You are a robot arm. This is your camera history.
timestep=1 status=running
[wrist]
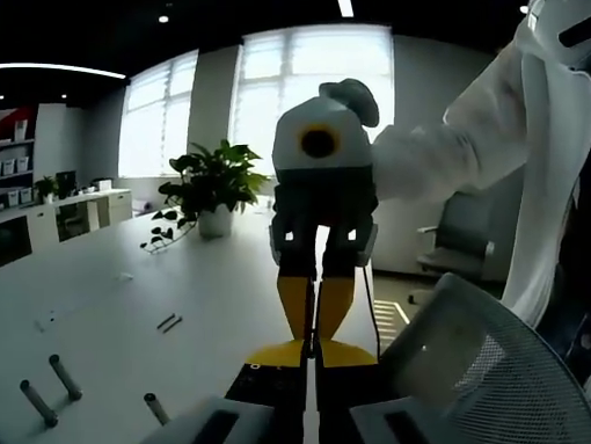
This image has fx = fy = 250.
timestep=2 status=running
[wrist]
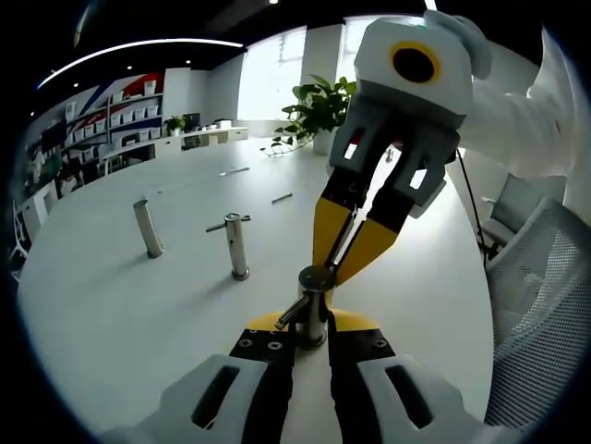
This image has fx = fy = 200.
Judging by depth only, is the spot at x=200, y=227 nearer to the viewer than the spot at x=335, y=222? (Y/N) N
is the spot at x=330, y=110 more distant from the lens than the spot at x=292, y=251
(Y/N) Y
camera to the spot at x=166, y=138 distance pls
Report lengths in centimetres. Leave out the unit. 203.2
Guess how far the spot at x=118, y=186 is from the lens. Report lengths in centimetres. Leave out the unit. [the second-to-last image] 357.3
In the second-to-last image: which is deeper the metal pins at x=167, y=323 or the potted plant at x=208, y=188 potted plant
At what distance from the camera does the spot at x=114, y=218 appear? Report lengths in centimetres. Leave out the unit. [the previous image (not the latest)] 263.5
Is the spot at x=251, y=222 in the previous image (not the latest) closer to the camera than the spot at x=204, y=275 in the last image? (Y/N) N
